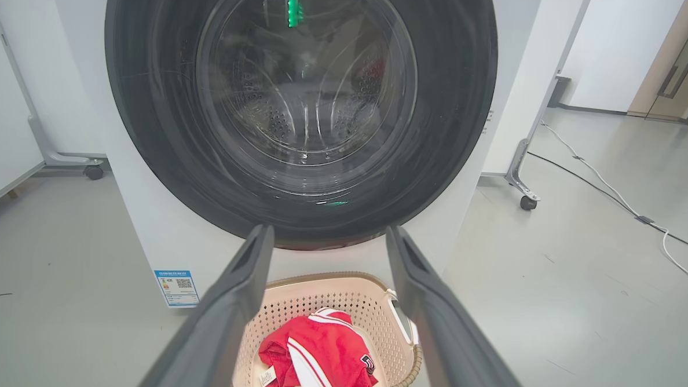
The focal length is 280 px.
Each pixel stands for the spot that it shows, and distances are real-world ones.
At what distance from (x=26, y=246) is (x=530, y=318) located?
130.7cm

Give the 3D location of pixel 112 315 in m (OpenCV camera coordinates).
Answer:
(-0.486, 0.256, 0.552)

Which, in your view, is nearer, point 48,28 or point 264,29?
point 264,29

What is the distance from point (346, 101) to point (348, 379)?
0.41 metres

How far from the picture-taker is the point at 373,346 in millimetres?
536

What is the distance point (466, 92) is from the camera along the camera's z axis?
0.37 meters

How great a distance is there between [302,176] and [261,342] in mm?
316

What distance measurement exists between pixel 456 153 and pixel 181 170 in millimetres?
383

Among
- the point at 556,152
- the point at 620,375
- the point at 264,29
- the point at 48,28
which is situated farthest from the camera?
the point at 556,152

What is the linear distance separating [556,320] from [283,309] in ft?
2.13

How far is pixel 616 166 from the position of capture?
1652mm

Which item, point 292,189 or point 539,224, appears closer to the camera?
point 292,189

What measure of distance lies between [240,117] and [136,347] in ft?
1.57

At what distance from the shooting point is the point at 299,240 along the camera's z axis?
454 millimetres

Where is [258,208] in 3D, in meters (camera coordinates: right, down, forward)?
(-0.131, 0.024, 0.427)

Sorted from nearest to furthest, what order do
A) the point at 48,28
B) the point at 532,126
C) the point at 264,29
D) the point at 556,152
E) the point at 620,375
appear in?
the point at 264,29 < the point at 620,375 < the point at 48,28 < the point at 532,126 < the point at 556,152

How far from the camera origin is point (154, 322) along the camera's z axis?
0.55 meters

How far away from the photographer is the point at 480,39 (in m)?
0.33

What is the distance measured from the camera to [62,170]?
1034mm

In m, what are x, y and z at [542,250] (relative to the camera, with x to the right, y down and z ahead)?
(0.639, 0.184, 0.905)

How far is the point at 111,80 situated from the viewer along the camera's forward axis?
31.5cm

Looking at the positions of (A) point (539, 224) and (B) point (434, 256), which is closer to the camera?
(B) point (434, 256)

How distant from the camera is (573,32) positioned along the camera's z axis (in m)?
0.93
